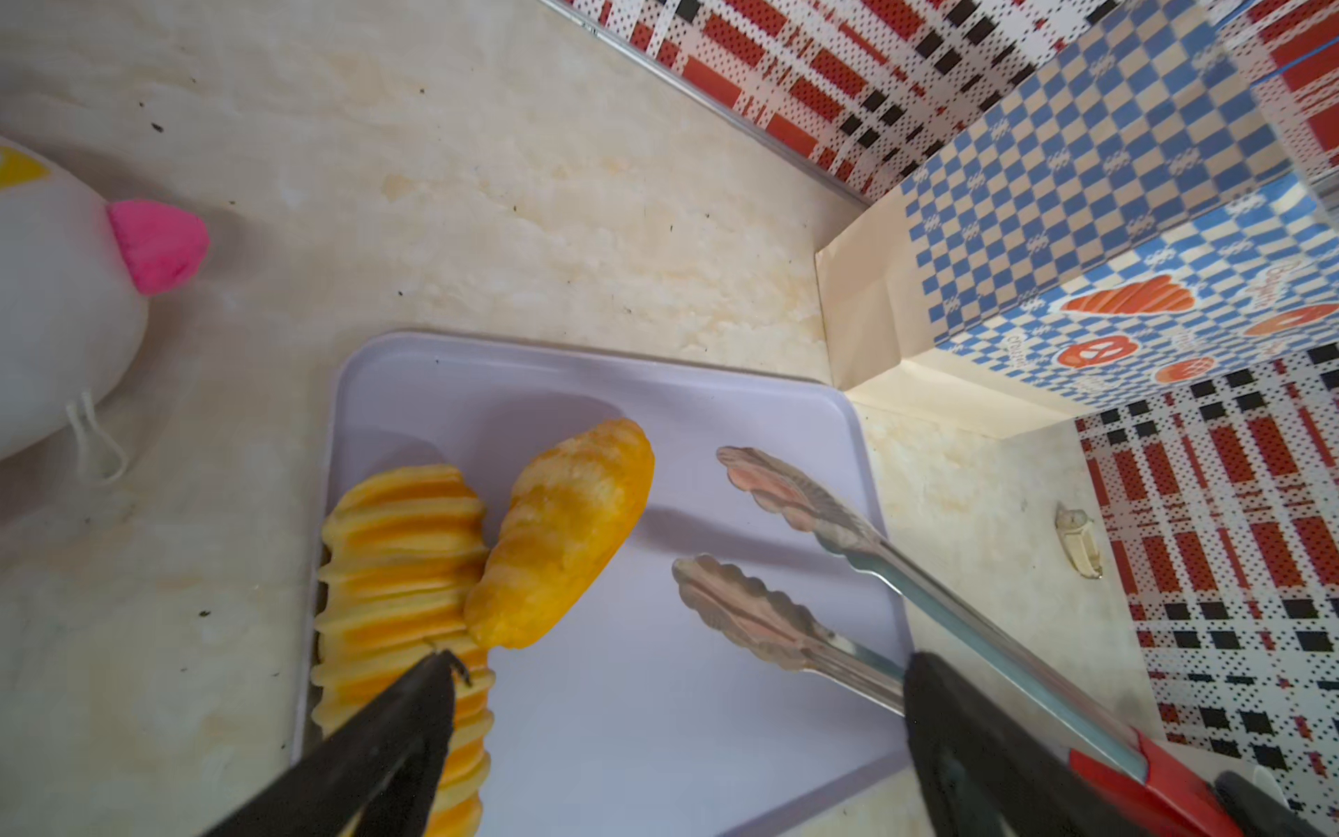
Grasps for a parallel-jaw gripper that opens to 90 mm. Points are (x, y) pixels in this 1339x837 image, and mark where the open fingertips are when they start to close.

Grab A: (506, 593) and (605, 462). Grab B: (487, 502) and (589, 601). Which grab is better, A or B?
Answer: B

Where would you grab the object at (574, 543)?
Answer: [[504, 458], [622, 562]]

